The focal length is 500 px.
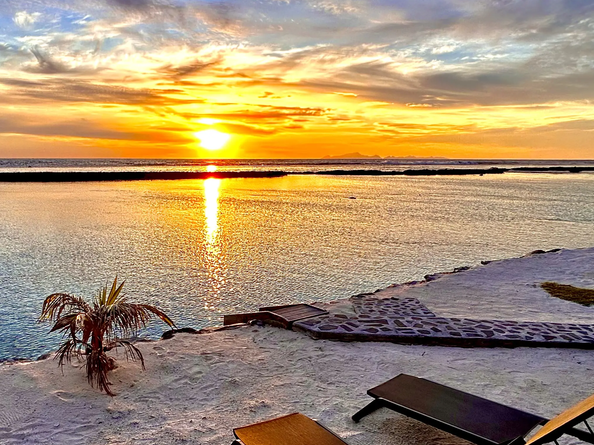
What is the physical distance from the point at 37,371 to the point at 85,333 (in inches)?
38.4

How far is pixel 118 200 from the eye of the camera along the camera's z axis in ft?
117

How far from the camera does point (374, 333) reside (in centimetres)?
824

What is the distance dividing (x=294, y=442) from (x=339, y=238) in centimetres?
1772

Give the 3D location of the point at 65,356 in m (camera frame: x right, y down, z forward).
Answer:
(-3.48, 2.00, 6.79)

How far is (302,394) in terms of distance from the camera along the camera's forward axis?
239 inches

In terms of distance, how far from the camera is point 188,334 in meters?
8.22

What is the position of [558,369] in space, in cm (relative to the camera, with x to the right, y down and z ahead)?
(349, 208, 735)

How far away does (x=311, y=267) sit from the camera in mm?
15877

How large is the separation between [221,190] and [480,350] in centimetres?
4254

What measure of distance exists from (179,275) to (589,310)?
9610mm

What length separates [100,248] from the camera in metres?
17.6

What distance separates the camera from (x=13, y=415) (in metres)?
5.00

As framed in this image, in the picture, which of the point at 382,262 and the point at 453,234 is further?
the point at 453,234

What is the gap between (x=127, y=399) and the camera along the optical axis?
5637mm

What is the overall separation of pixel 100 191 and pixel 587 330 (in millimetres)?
41018

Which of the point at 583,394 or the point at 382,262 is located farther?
the point at 382,262

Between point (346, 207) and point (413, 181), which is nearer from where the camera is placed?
point (346, 207)

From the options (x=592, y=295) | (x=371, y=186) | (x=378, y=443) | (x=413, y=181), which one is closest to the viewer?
(x=378, y=443)

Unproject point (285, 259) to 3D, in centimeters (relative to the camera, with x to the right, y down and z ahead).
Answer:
(-48, 132, 1695)

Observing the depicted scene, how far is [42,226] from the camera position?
22.3 meters

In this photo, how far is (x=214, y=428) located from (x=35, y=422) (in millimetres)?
2049

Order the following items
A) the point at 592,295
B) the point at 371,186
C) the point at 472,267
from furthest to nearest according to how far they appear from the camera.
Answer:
the point at 371,186, the point at 472,267, the point at 592,295
